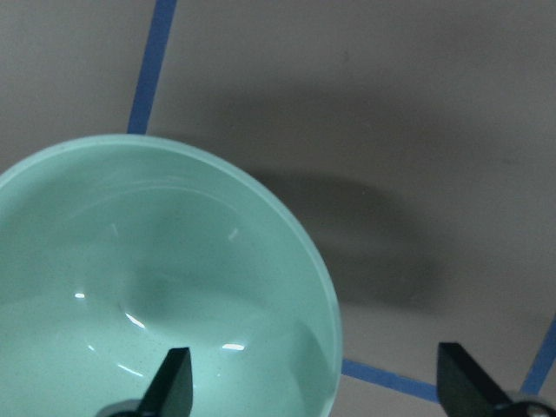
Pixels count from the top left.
**Teleop check — nudging the hand 0.02 m forward, would it still be short of the green bowl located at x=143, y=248?**
Yes.

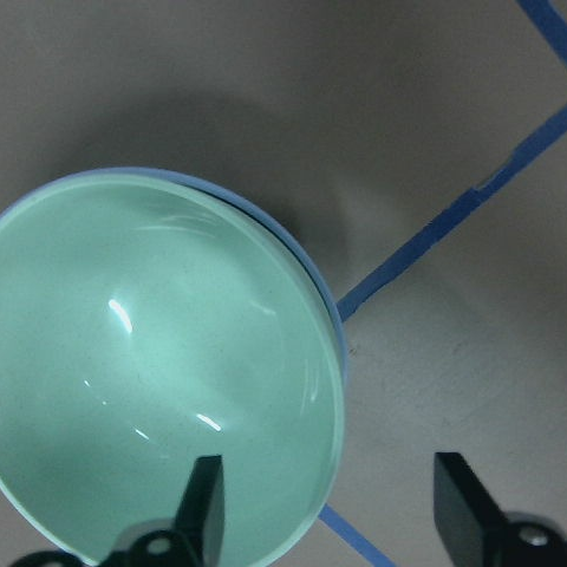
**Teleop check — nudging the hand 0.2 m forward, would it still be short of the green bowl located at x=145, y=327?**
No.

